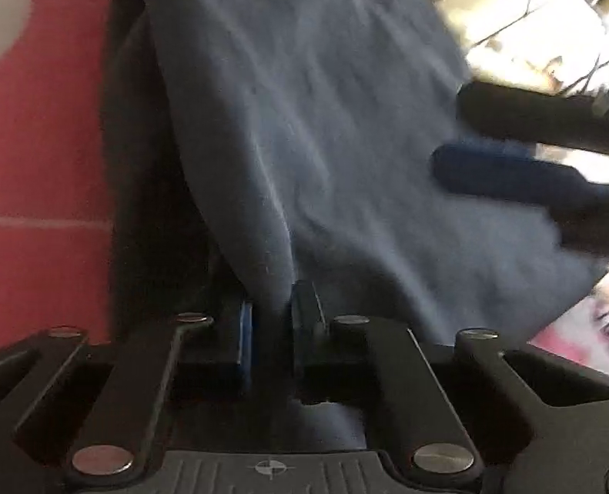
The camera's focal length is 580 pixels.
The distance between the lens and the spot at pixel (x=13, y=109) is 18.6 cm.
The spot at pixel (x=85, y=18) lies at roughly 22.8 cm from the camera.
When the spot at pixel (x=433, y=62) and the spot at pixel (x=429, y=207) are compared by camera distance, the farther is the spot at pixel (x=433, y=62).
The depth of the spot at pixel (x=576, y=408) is 7.4 cm.
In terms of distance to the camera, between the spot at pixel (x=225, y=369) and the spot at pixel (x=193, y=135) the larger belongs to the spot at pixel (x=193, y=135).
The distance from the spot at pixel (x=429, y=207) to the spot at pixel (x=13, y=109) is 16.8 cm.
